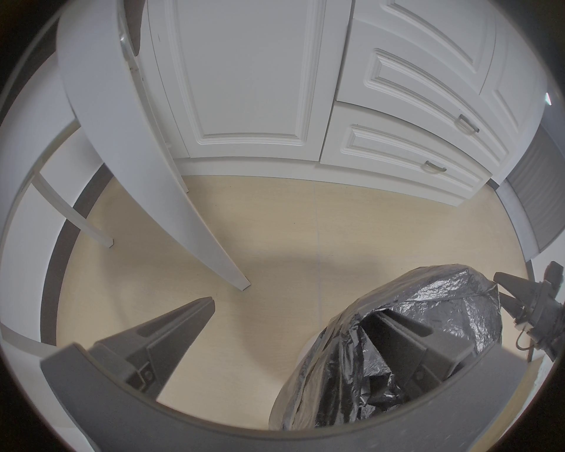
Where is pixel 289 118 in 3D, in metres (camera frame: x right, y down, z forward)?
(0.018, -0.256, 0.317)

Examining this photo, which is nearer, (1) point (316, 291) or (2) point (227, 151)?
(1) point (316, 291)

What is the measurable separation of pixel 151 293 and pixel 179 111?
0.466 m

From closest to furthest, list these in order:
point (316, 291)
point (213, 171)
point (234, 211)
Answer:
point (316, 291) < point (234, 211) < point (213, 171)

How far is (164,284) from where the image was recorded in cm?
30.3

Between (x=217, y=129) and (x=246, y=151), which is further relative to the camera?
(x=246, y=151)

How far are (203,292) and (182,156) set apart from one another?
0.412 m

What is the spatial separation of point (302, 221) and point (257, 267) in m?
0.170

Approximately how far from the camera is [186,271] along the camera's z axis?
0.327 metres

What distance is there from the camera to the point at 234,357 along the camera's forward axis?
0.789 feet

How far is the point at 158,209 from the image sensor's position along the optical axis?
0.072 metres

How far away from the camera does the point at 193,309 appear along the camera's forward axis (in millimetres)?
73

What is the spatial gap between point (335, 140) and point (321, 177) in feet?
0.469

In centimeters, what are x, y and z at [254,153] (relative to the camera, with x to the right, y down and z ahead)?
(-7.9, -20.7, 40.7)

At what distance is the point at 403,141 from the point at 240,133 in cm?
44.7

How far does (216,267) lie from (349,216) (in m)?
0.391

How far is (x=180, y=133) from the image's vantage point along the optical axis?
340 mm

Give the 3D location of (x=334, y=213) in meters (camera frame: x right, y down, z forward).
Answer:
(0.155, -0.038, 0.434)

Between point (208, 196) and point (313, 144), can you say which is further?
point (208, 196)

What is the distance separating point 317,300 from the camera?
310 mm

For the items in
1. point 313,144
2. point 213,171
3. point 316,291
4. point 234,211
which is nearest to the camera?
point 316,291

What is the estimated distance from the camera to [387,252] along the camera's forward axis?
0.373 m

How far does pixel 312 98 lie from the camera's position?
0.886 ft
